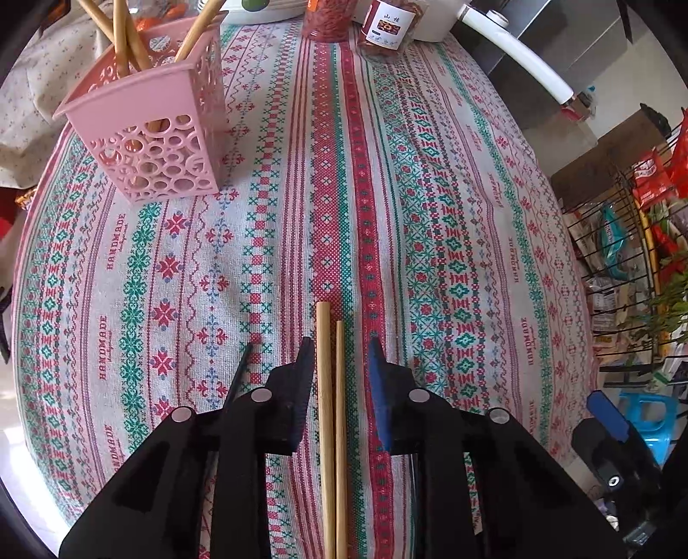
Query: Between the pink perforated holder near (150,128) and the patterned tablecloth near (452,257), which is at greater depth?
Result: The patterned tablecloth
Query: What's the distance to the black chopstick near (239,379) from the camera position?
Result: 134 mm
Query: What's the camera's distance to the surface at (286,435)?
Result: 65 mm
Query: The surface at (570,287) is how far from the camera?
Result: 214 mm
Query: I'd like the distance from the camera to the surface at (340,80).
Result: 215 mm
